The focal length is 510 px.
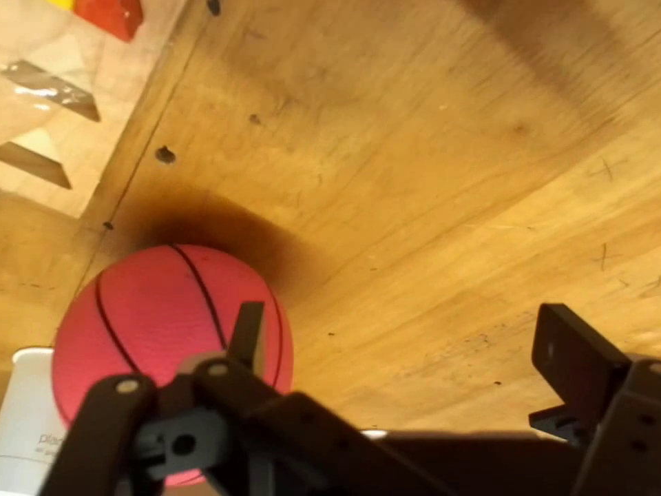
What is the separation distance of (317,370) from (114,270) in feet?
0.710

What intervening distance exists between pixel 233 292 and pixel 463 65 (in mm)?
133

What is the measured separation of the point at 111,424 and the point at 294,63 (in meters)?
0.138

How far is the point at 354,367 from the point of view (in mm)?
393

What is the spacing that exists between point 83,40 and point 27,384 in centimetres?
33.4

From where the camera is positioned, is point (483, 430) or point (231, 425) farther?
point (483, 430)

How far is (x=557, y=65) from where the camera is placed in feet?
0.585

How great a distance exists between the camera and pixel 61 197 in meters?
0.226

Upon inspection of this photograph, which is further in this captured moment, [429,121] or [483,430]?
[483,430]

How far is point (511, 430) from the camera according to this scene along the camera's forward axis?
1.568ft

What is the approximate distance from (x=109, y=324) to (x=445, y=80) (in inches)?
6.52

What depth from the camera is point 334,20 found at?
0.556 feet

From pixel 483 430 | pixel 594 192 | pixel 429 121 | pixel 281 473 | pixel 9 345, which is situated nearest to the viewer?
pixel 281 473

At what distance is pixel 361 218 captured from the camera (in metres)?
0.250

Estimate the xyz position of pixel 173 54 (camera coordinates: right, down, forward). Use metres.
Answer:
(-0.057, -0.071, 0.182)

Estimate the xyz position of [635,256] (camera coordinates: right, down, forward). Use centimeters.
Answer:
(15.2, 0.4, 26.0)

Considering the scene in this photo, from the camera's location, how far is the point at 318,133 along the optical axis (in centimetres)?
20.8

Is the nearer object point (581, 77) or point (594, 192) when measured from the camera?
point (581, 77)

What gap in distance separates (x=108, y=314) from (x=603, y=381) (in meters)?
0.183

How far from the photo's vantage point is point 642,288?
282mm

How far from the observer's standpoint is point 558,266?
0.270m

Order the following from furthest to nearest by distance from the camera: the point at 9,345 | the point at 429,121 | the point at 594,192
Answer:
the point at 9,345 > the point at 594,192 > the point at 429,121

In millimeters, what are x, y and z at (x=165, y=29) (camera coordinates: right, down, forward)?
(-52, -69, 158)
